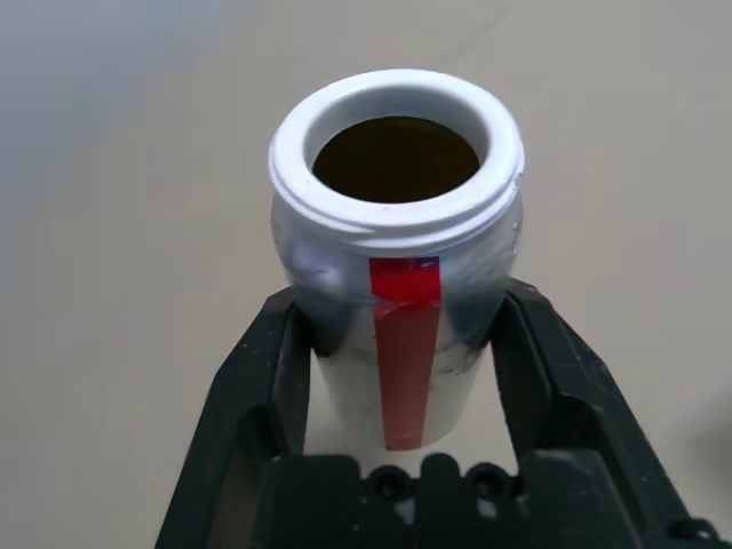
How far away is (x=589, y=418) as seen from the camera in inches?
3.01

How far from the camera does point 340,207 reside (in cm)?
7.5

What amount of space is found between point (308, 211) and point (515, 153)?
0.038m

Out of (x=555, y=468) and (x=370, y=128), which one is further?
(x=370, y=128)

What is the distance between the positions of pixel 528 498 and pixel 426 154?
6.9cm

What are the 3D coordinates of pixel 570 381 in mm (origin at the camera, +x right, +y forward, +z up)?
(36, 80, -19)

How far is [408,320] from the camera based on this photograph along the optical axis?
8.7 centimetres

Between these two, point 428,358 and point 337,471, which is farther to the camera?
point 428,358

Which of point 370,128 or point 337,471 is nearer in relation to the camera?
point 337,471

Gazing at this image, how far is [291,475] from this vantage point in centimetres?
6.3

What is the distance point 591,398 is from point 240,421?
61mm

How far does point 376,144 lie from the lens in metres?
0.098

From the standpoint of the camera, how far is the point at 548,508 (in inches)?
2.28

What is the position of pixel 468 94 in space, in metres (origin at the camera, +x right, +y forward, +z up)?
(0.019, 0.087, 0.035)

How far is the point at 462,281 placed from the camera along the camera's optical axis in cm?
8.3

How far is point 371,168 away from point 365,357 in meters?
0.042

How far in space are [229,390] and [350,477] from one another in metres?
0.032

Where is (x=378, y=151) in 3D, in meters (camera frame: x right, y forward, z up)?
(0.002, 0.100, 0.028)

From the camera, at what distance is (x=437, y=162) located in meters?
0.099

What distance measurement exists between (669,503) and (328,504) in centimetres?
4.7

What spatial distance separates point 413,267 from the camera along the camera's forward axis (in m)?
0.079
